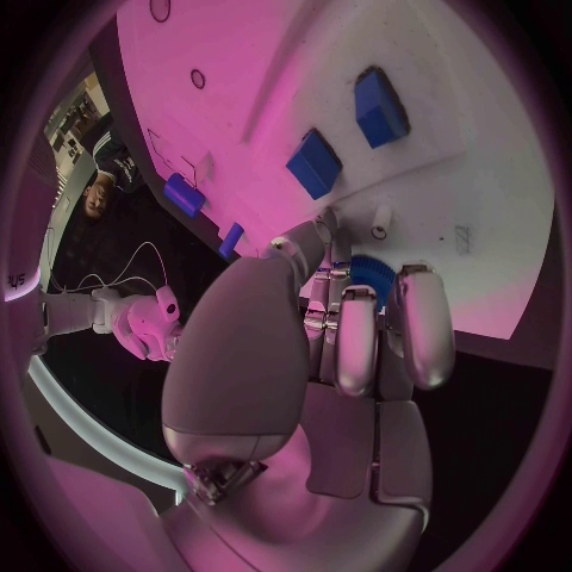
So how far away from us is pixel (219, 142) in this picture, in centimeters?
11.1
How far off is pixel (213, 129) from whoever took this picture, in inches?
4.0
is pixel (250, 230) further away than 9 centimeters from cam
Yes
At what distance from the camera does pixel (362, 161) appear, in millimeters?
64
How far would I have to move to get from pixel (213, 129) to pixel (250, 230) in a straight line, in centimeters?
10.5
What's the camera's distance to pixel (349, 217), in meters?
0.108
